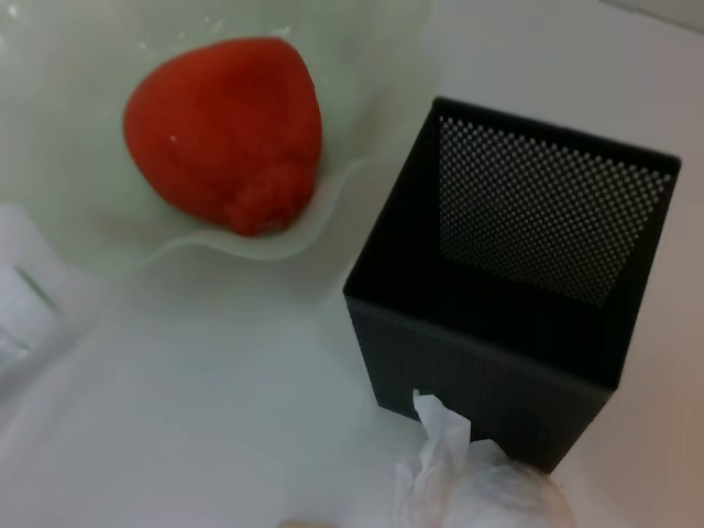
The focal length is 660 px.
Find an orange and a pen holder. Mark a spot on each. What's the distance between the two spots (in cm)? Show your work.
Orange: at (226, 127), depth: about 27.5 cm
Pen holder: at (517, 330), depth: about 27.1 cm
Offset in the image plane: about 14.5 cm
Depth offset = 27.5 - 27.1 = 0.4 cm
Total distance = sqrt(offset in the image plane^2 + depth offset^2) = sqrt(14.5^2 + 0.4^2) = 14.5 cm
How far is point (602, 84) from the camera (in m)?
0.33
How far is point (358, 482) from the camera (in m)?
0.26
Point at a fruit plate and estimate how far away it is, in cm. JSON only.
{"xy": [78, 237], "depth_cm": 28.1}
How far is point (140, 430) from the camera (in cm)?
27.4
